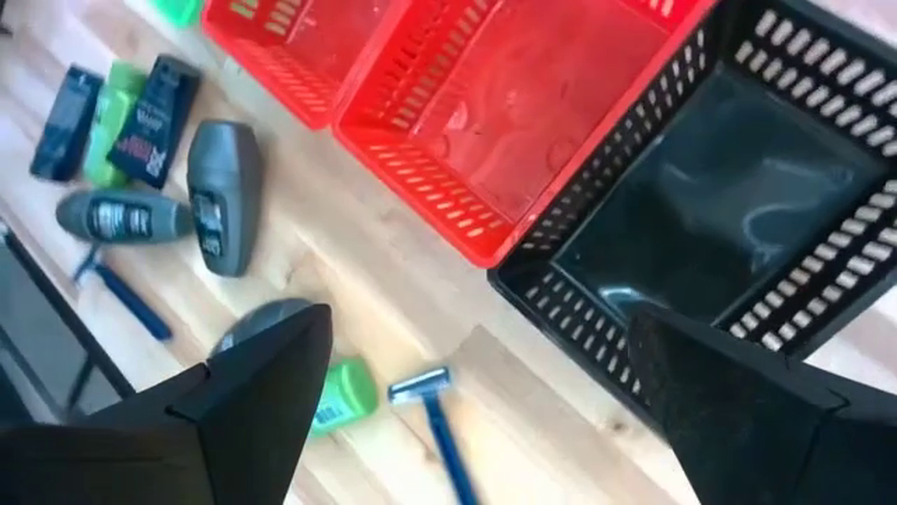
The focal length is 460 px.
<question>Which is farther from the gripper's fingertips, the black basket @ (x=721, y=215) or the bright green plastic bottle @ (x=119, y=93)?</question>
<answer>The bright green plastic bottle.</answer>
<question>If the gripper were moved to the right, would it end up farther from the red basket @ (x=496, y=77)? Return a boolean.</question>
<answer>False</answer>
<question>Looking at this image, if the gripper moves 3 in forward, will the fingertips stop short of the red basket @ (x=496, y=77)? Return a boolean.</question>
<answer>True</answer>
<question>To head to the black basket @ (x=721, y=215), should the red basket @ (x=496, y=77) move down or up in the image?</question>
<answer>Down.</answer>
